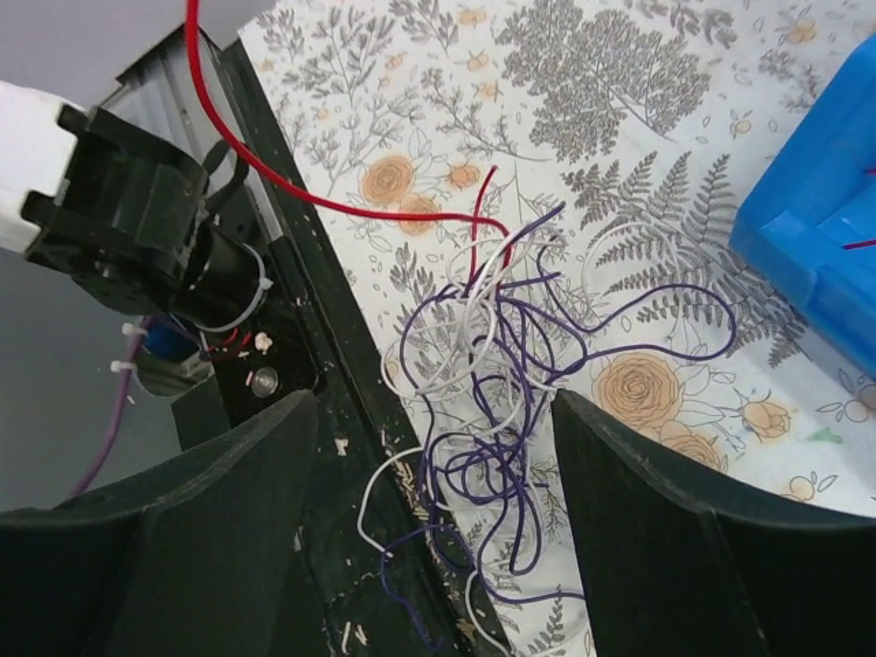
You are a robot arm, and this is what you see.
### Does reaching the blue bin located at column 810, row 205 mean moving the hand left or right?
Right!

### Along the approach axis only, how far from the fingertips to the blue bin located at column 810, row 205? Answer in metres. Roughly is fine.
0.11 meters along the approach axis.

